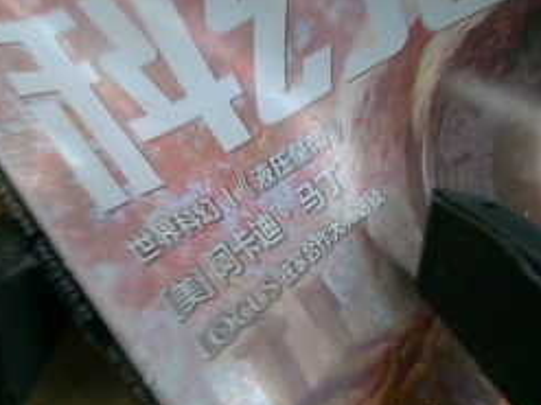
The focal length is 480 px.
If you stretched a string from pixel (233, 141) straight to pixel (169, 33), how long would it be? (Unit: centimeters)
2.5 centimeters
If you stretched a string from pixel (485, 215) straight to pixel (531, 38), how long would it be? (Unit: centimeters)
5.1 centimeters
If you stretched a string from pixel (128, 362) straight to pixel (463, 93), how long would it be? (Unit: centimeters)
9.3 centimeters
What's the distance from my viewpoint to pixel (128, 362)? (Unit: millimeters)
61 millimeters
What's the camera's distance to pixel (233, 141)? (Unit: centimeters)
8.9 centimeters
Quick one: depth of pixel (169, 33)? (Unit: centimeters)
8.9 centimeters
